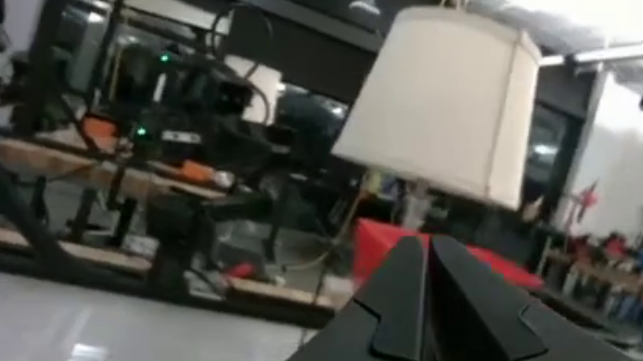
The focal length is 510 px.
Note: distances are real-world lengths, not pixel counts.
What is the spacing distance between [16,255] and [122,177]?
0.988m

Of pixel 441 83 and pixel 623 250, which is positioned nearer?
pixel 441 83

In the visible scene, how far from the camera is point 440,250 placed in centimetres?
9.4

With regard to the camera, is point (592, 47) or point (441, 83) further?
point (592, 47)

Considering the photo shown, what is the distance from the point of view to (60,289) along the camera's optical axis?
0.670 m

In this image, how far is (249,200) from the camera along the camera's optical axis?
75.3 cm

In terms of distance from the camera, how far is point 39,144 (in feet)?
5.607

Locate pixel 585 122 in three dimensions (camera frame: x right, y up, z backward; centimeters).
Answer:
(239.5, 52.7, -435.5)

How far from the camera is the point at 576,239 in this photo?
3713 mm

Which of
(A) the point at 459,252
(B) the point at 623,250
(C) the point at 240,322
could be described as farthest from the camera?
(B) the point at 623,250

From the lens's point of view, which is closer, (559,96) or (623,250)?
(623,250)

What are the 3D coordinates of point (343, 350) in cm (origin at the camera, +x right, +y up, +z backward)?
(0.3, -2.0, -6.1)

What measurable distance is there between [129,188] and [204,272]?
0.979 metres

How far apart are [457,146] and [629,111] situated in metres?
4.520

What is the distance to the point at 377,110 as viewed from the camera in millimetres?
619

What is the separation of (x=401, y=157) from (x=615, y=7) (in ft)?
13.381

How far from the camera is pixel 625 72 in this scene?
4221 millimetres

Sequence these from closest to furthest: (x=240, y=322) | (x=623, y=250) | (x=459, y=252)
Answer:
(x=459, y=252), (x=240, y=322), (x=623, y=250)

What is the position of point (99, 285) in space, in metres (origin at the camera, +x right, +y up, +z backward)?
(-0.288, -0.138, -0.712)

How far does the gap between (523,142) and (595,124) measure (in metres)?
4.327

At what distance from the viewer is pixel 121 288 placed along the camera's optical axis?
71.5 cm

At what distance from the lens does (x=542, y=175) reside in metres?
4.404

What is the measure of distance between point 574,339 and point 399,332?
0.072 ft
